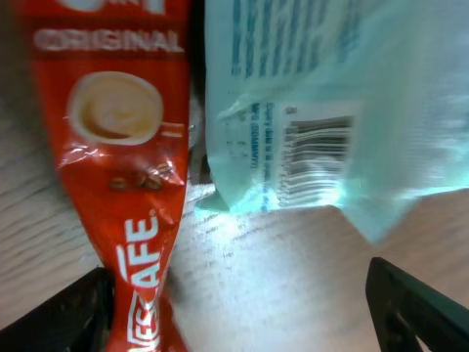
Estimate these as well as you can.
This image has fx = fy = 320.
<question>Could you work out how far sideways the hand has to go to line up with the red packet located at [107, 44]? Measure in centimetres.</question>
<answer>2.1 centimetres left.</answer>
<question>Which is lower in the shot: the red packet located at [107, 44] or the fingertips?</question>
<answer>The fingertips.</answer>
